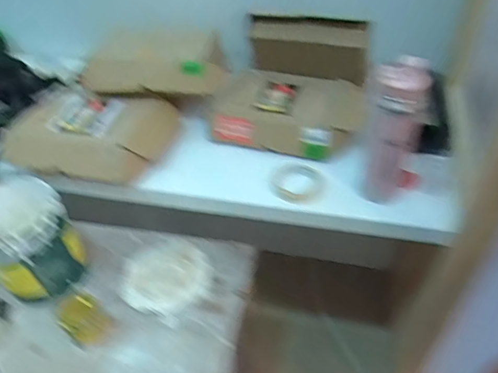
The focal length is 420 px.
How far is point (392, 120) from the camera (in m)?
0.71
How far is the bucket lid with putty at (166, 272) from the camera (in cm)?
89.7
